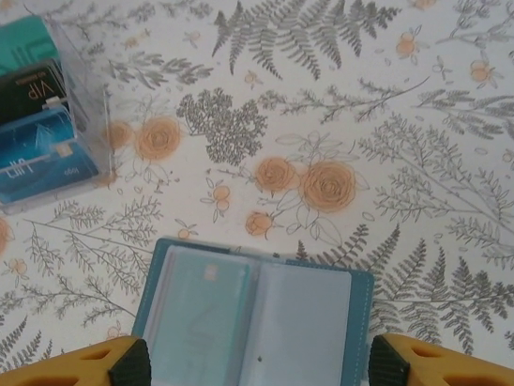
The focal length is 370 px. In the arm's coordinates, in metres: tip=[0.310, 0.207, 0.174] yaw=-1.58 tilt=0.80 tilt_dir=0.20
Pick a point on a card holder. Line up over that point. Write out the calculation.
Card holder: at (299, 342)
Going straight down, the gripper lands at: (311, 346)
Offset right in the image ≈ -0.007 m
Offset up in the image ≈ 0.003 m
Image right, in the arm's axes = (cos(yaw), sin(yaw)) = (cos(-1.58), sin(-1.58)) = (-0.009, -1.000)
Image up, in the arm's axes = (-sin(yaw), cos(yaw)) = (1.000, -0.009)
Move = offset right × image right + offset up × image up = -0.007 × (-0.009, -1.000) + 0.003 × (1.000, -0.009) = (0.003, 0.007) m
New position = tip + move = (0.310, 0.207) + (0.003, 0.007) = (0.313, 0.214) m
Length of the move = √(0.003² + 0.007²) = 0.008 m
Lined up already (within 0.02 m)? 0.008 < 0.02, so yes
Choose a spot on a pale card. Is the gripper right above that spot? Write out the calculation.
Pale card: at (203, 323)
Going straight down, the gripper lands at: (311, 346)
Offset right in the image ≈ -0.071 m
Offset up in the image ≈ 0.015 m
Image right, in the arm's axes = (cos(yaw), sin(yaw)) = (cos(-1.58), sin(-1.58)) = (-0.009, -1.000)
Image up, in the arm's axes = (-sin(yaw), cos(yaw)) = (1.000, -0.009)
Move = offset right × image right + offset up × image up = -0.071 × (-0.009, -1.000) + 0.015 × (1.000, -0.009) = (0.016, 0.071) m
New position = tip + move = (0.310, 0.207) + (0.016, 0.071) = (0.326, 0.278) m
Length of the move = √(0.016² + 0.071²) = 0.073 m
Lined up (within 0.02 m)? 0.073 ≥ 0.02, so no
